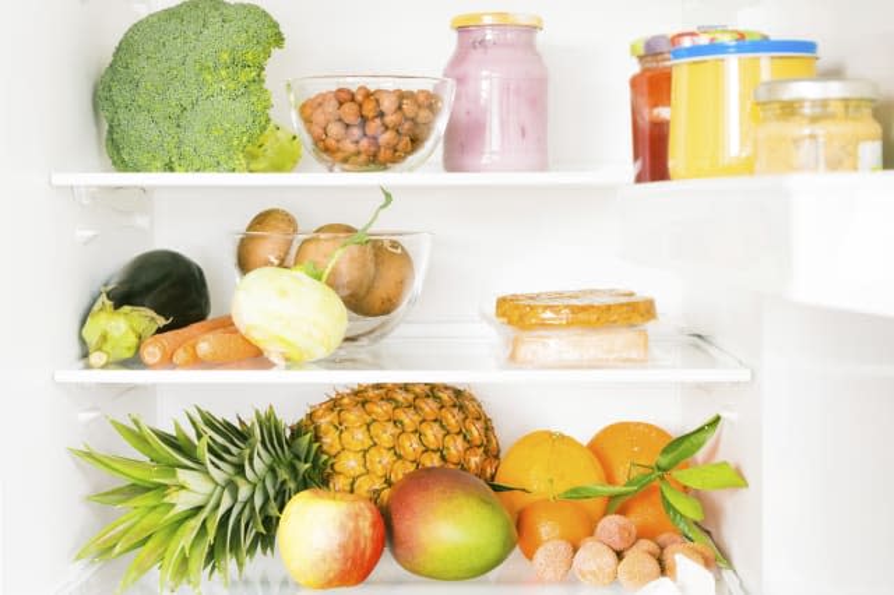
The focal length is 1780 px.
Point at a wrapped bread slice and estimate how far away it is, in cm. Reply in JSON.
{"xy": [576, 309], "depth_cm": 132.5}
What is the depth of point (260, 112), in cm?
135.0
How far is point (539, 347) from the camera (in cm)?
133.1
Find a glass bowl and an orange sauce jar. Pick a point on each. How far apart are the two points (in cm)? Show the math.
Glass bowl: at (352, 274), depth ≈ 135.1 cm
Orange sauce jar: at (651, 108), depth ≈ 126.9 cm
Difference across the image ≈ 24.7 cm
Depth difference = 135.1 - 126.9 = 8.2 cm
Distance = √(difference across the image² + depth difference²) = √(24.7² + 8.2²) = 26.0 cm
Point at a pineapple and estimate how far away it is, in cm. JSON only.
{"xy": [401, 435], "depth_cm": 138.7}
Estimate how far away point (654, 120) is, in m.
1.269
